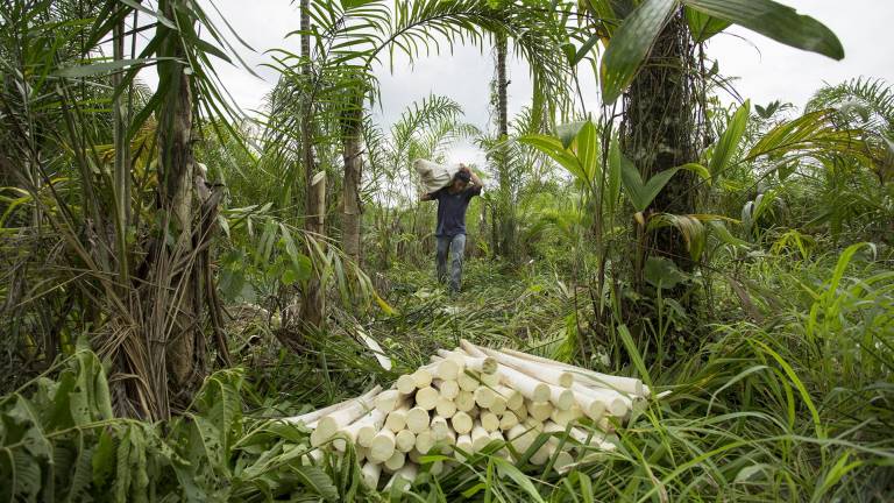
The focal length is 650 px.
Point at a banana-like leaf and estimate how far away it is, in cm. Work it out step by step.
Position in the image: (729, 141)
Endpoints: (711, 181), (750, 100)
Apparent size = sqrt((750 - 711)^2 + (181 - 100)^2) = 90 px
Real size: about 45.4 cm
Distance from the camera = focal length * real size / apparent size = 650 * 45.4 / 90 = 327.9 cm
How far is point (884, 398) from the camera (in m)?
2.22
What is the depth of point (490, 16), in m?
4.59
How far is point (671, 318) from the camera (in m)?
3.30
